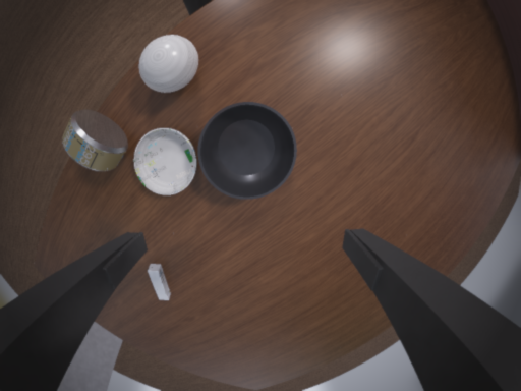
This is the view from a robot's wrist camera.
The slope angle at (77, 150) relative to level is 11°.
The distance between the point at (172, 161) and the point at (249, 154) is 9.9 cm.
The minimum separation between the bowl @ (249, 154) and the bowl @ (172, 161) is 0.8 cm.
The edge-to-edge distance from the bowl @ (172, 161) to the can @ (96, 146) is 1.1 cm.
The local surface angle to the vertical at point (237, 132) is 90°.
